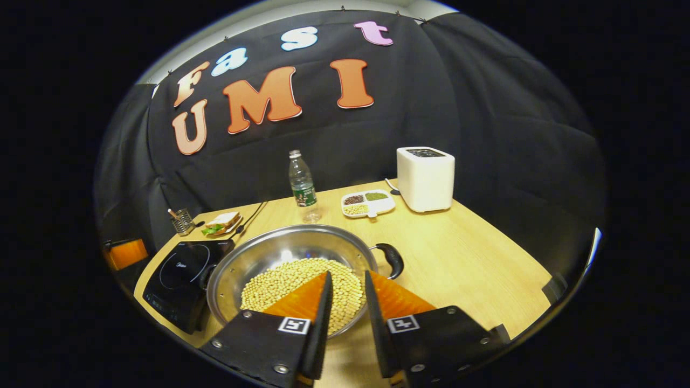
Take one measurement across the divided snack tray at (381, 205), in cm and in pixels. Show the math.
Actual size ≈ 16.7 cm
Edges: (341, 204), (394, 202)
Apparent size = √((394 - 341)² + (204 - 202)²) = 53 px
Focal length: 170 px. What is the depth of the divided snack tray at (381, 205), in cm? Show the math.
Distance from the camera = focal length × actual size / apparent size = 170 × 16.7 / 53 = 53.6 cm
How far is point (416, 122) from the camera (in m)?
0.70
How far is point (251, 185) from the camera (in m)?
0.75
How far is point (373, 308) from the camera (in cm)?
8.3
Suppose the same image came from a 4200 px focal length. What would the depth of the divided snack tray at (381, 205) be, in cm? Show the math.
Distance from the camera = focal length × actual size / apparent size = 4200 × 16.7 / 53 = 1323.4 cm
